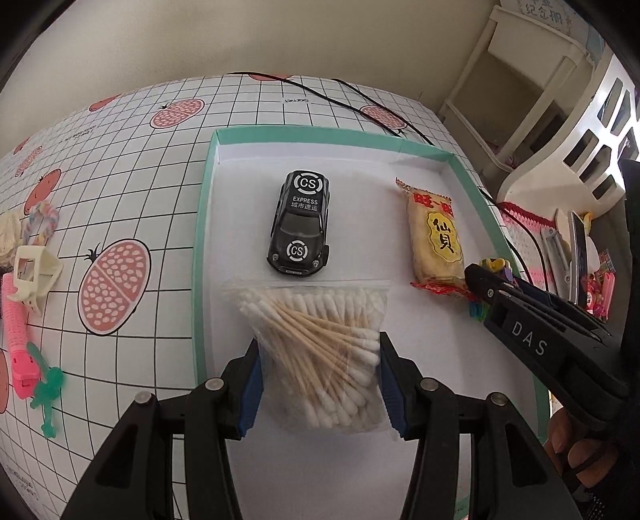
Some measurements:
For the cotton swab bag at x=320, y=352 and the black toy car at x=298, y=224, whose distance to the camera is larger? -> The black toy car, I'd say.
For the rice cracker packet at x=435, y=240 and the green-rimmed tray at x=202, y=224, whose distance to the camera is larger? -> The rice cracker packet, I'd say.
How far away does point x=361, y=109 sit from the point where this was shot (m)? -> It's about 0.279 m away.
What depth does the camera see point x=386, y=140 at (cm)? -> Close to 20.3 cm.
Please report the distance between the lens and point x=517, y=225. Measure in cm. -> I'd estimate 24.7 cm.
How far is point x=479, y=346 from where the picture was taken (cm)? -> Its depth is about 15.1 cm.
